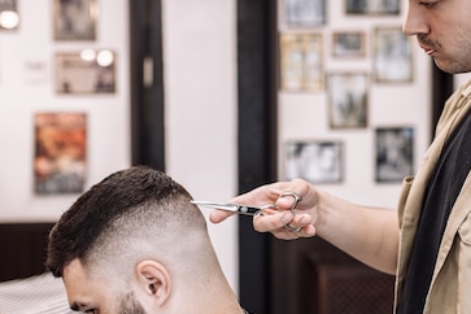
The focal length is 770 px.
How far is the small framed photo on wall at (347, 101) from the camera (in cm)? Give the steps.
Opposite edges: (347, 72), (347, 129)
Real span ~ 31.9 cm
Apparent span = 129 - 72 = 57 px
Distance = focal length * real span / apparent span = 770 * 31.9 / 57 = 430.9 cm
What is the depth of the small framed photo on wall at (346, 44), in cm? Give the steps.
Opposite edges: (331, 44), (365, 44)
Real span ~ 19.0 cm
Apparent span = 365 - 331 = 34 px
Distance = focal length * real span / apparent span = 770 * 19.0 / 34 = 430.3 cm
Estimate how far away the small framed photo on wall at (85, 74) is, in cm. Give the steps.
Opposite edges: (54, 71), (115, 71)
Real span ~ 32.4 cm
Apparent span = 115 - 54 = 61 px
Distance = focal length * real span / apparent span = 770 * 32.4 / 61 = 409.0 cm
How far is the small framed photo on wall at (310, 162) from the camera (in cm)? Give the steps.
Opposite edges: (283, 162), (344, 162)
Real span ~ 33.6 cm
Apparent span = 344 - 283 = 61 px
Distance = focal length * real span / apparent span = 770 * 33.6 / 61 = 424.1 cm
